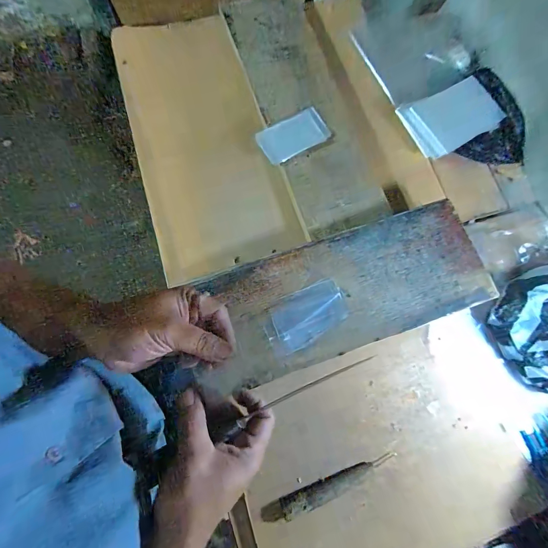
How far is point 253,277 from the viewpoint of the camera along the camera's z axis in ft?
1.621

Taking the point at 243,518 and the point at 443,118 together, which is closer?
the point at 243,518

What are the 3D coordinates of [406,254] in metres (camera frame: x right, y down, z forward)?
(0.210, -0.030, 0.514)

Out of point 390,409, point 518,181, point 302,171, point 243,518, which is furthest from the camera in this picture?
point 518,181

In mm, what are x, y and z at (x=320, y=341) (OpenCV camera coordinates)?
(69, 100, 478)

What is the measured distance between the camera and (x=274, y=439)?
485mm

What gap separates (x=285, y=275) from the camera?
1.634ft

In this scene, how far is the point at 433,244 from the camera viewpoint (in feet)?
1.700

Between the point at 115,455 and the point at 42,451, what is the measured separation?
0.173 ft

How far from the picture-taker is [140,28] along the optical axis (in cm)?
59.8

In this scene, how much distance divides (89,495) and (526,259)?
71.5 centimetres

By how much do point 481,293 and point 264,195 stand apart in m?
0.383

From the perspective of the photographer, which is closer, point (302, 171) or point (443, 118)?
point (302, 171)

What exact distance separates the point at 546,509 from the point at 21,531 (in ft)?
2.172

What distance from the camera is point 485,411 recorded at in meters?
0.523

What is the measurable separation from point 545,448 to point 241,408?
0.530 metres

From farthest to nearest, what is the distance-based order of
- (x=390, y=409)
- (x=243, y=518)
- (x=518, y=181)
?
(x=518, y=181) → (x=390, y=409) → (x=243, y=518)

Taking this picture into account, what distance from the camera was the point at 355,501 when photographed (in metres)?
0.470

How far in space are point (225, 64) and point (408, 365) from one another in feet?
2.088

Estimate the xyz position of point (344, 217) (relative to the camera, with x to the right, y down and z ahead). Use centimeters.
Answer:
(12.0, -9.6, 55.2)

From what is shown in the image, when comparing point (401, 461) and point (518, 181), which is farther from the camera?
point (518, 181)

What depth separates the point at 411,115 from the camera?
61.8 centimetres

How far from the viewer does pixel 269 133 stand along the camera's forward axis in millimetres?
562
